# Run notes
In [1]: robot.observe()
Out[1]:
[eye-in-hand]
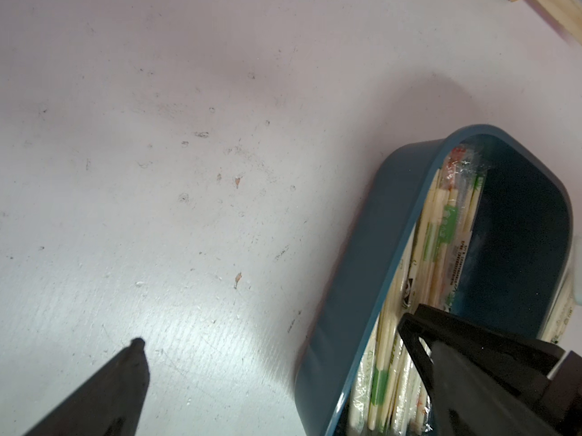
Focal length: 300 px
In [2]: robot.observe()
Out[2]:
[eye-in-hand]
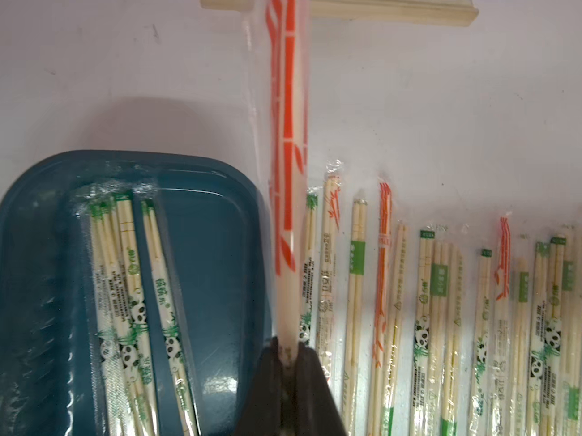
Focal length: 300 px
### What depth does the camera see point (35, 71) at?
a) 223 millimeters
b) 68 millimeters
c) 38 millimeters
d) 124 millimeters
a)

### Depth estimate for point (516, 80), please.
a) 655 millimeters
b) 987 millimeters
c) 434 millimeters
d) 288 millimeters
d)

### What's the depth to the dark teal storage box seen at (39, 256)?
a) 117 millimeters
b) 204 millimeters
b)

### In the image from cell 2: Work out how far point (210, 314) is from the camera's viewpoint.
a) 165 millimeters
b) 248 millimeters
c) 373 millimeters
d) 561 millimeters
b)

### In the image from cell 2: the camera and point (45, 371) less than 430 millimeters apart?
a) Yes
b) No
a)

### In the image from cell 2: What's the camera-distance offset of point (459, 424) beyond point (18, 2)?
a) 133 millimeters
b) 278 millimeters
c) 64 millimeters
c)

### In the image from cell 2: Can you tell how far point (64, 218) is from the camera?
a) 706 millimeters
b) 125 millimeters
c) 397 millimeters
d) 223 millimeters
d)

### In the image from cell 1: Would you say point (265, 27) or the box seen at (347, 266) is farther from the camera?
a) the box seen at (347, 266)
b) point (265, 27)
a)

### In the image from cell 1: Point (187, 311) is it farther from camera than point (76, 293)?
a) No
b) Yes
b)

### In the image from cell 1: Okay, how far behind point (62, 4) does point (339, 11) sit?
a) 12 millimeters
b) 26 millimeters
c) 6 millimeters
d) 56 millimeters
d)

